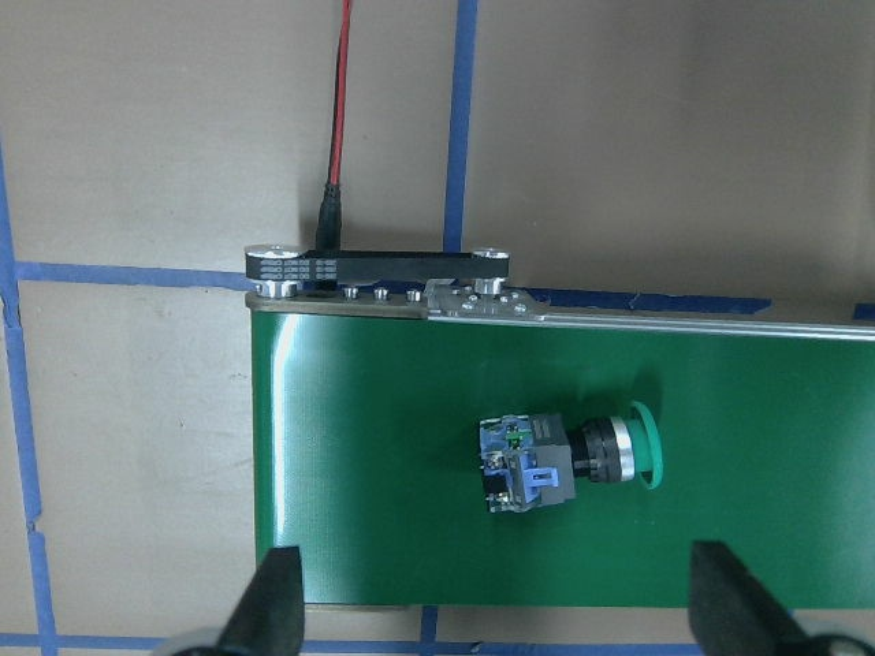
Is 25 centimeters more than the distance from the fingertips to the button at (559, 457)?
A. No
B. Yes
B. Yes
